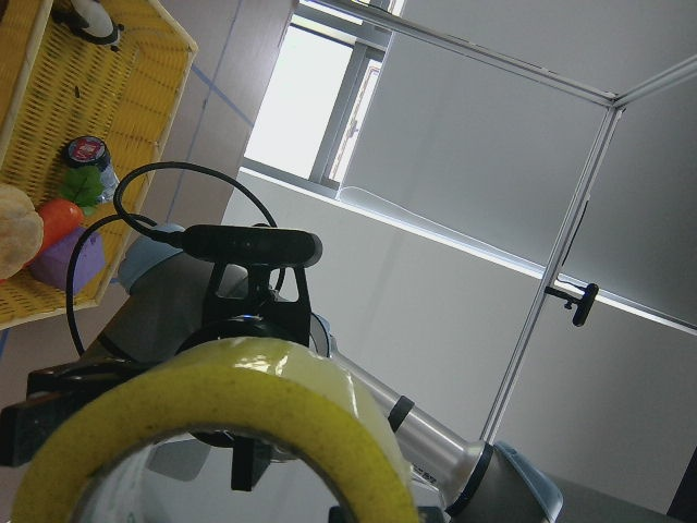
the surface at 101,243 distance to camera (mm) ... 664
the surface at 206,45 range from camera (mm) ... 906
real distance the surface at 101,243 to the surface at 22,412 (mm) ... 514
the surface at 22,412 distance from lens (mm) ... 196
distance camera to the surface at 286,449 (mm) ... 139
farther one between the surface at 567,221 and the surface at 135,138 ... surface at 567,221
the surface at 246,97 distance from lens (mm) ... 1248
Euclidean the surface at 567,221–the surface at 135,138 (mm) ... 1034
